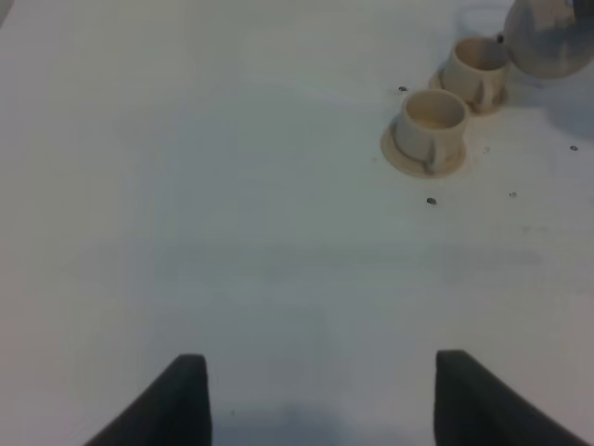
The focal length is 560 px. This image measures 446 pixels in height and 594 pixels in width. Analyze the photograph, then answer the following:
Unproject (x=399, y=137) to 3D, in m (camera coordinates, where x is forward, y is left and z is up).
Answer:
(0.341, -0.059, 0.054)

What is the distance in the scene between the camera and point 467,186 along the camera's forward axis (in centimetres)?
34.5

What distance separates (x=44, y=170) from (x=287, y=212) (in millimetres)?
143

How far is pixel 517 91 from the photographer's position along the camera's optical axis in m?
0.399

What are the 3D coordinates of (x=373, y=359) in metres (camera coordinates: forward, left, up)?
(0.276, -0.035, -0.065)

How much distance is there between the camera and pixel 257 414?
10.11 inches

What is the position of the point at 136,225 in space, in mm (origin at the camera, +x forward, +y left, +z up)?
(311, 91, 1)

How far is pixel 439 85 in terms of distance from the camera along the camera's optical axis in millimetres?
383

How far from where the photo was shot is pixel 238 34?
414 millimetres

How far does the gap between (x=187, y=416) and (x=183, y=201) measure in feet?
0.782

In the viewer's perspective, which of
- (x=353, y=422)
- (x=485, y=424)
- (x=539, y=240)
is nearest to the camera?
(x=485, y=424)

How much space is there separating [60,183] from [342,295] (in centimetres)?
17.3

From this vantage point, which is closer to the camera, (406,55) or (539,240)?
(539,240)

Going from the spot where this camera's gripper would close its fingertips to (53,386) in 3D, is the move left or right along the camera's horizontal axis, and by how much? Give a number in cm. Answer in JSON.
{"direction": "left", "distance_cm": 11.6}

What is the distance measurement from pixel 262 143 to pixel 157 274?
0.109m

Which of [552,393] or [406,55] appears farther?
[406,55]

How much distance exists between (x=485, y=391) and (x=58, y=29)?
1.335 feet

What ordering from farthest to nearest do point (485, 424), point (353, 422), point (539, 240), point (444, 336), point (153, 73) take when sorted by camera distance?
point (153, 73)
point (539, 240)
point (444, 336)
point (353, 422)
point (485, 424)

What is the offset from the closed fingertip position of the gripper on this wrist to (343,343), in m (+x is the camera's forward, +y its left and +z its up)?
(0.156, -0.017, -0.028)

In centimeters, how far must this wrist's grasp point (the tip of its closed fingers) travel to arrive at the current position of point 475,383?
3.6

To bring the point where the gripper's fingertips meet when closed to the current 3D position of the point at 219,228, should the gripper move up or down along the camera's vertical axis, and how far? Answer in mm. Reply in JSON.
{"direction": "up", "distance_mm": 29}

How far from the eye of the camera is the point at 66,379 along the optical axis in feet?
0.853

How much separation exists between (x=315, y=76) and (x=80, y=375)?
0.802 feet

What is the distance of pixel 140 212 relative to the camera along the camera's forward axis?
317 millimetres

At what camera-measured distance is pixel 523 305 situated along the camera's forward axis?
300 mm

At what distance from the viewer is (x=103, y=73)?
15.00 inches

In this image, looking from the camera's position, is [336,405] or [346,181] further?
[346,181]
